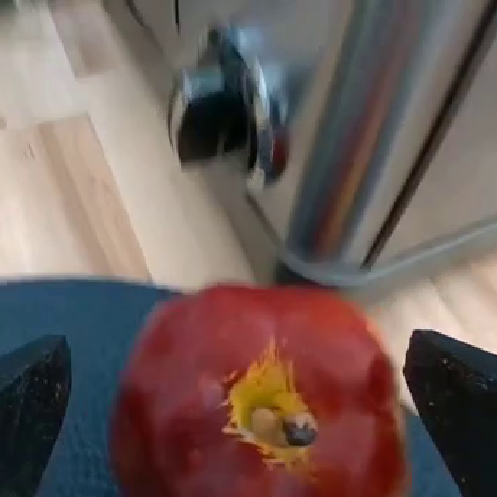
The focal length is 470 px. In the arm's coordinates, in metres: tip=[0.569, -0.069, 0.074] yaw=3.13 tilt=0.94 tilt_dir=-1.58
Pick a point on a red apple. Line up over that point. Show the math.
Red apple: pixel (260, 398)
Spot straight below the gripper: (245, 343)
Offset right in the image: about 0.002 m
Offset up in the image: about -0.015 m
Image right, in the arm's axes = (cos(yaw), sin(yaw)) = (cos(3.13), sin(3.13)) = (-1.000, 0.012)
Image up, in the arm's axes = (-sin(yaw), cos(yaw)) = (-0.012, -1.000)
Move = offset right * image right + offset up * image up = 0.002 * (-1.000, 0.012) + (-0.015) * (-0.012, -1.000) = (-0.002, 0.015) m
Target = tip + move = (0.569, -0.069) + (-0.002, 0.015) = (0.567, -0.054) m
Length of the move = sqrt((-0.002)^2 + 0.015^2) = 0.015 m
Lined up before the move (within 0.02 m)? 0.015 < 0.02, so yes
